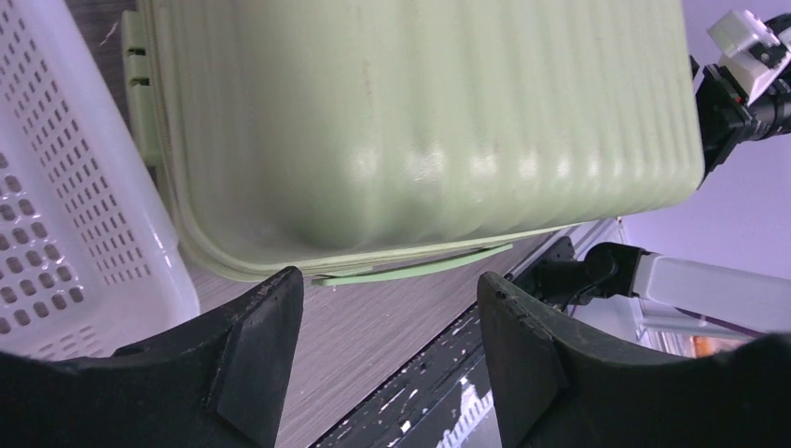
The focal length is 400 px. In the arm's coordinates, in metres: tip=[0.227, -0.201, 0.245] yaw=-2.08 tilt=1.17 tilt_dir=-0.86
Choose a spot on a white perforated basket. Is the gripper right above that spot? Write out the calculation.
White perforated basket: at (97, 289)
Spot straight below the gripper: (218, 287)
Gap right in the picture: about -0.081 m
Gap up in the picture: about -0.003 m
Picture right, in the arm's axes = (cos(yaw), sin(yaw)) = (cos(-2.08), sin(-2.08)) = (-0.487, -0.873)
Picture up, in the arm's axes = (-sin(yaw), cos(yaw)) = (0.873, -0.487)
Move = gap right * picture right + gap up * picture up = -0.081 * (-0.487, -0.873) + (-0.003) * (0.873, -0.487) = (0.037, 0.072) m
Target = tip + move = (0.227, -0.201) + (0.037, 0.072) = (0.264, -0.129) m
Length of the move = sqrt(0.037^2 + 0.072^2) = 0.081 m
Lined up (within 0.02 m)? 0.081 >= 0.02, so no
